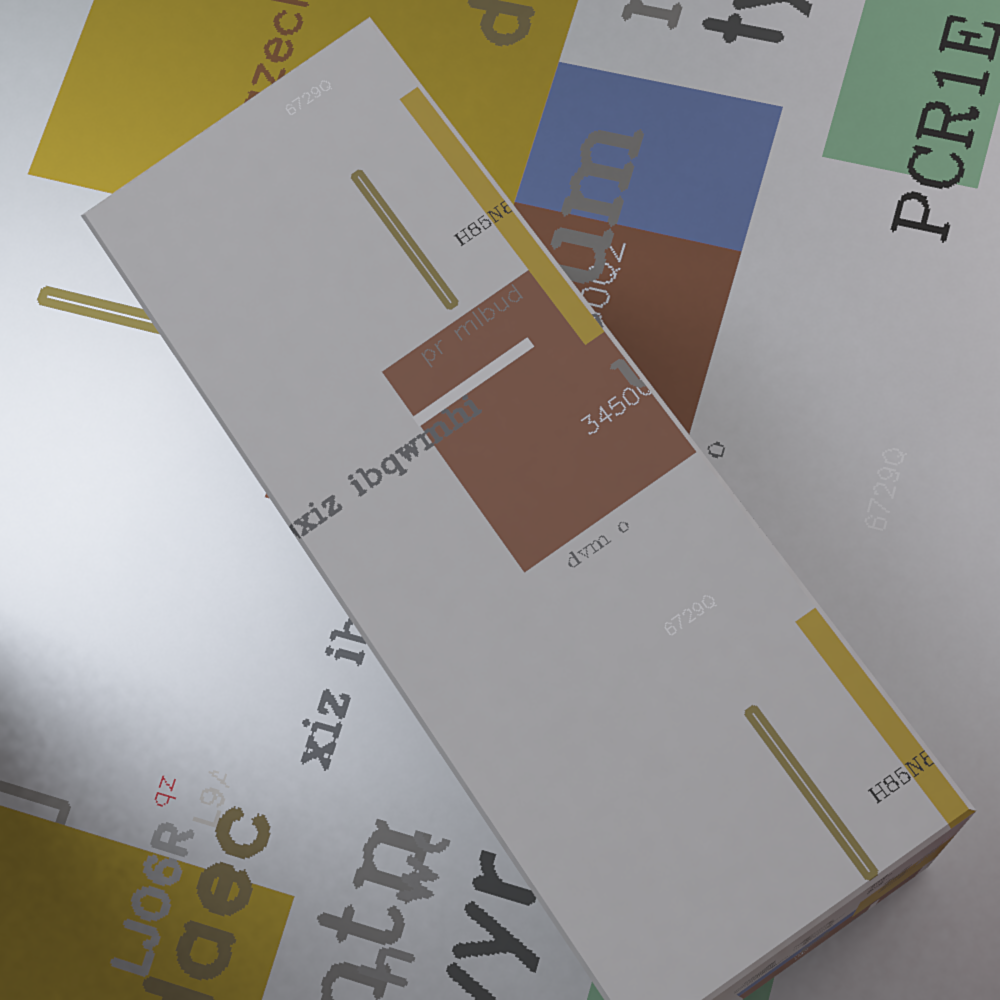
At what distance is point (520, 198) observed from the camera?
42.6cm

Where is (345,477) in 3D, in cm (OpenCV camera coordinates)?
(-2.5, -0.4, 30.4)

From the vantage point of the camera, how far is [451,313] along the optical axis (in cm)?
30.8

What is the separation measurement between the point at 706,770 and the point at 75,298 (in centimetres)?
21.8

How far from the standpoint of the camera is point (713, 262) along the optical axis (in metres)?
0.415

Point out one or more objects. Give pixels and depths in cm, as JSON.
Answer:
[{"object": "box", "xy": [527, 536], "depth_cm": 29.6}]

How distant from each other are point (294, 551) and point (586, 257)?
0.301 feet

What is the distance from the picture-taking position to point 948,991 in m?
0.367

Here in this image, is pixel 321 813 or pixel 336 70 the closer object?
pixel 336 70

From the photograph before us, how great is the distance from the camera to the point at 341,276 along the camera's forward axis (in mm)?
313

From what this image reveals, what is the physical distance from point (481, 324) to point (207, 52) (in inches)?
6.85

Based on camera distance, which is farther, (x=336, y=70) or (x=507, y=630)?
(x=336, y=70)

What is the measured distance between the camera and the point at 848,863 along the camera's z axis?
0.276 metres

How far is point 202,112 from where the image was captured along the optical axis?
44.4 cm

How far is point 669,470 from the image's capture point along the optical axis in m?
0.296

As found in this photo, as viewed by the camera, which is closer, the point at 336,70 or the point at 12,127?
the point at 336,70

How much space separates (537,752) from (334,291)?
8.4 cm

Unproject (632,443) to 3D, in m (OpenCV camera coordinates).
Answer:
(0.021, -0.009, 0.298)
